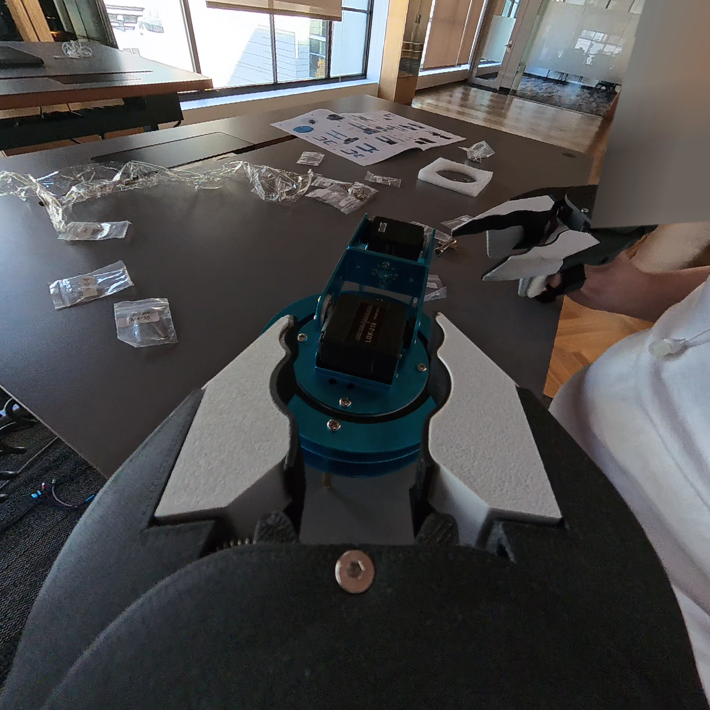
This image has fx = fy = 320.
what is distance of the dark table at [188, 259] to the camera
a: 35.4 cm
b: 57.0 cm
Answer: a: 35.4 cm
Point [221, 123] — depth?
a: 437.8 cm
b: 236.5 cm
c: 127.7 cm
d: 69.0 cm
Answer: d: 69.0 cm
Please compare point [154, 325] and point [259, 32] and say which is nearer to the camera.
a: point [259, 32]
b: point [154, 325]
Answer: b: point [154, 325]
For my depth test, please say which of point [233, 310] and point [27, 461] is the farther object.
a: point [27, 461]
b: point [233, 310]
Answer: a: point [27, 461]
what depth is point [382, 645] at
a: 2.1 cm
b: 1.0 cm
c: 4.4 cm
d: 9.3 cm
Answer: c: 4.4 cm
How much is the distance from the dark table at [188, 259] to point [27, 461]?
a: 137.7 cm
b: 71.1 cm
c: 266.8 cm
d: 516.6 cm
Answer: a: 137.7 cm
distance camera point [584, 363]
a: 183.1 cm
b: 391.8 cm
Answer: a: 183.1 cm
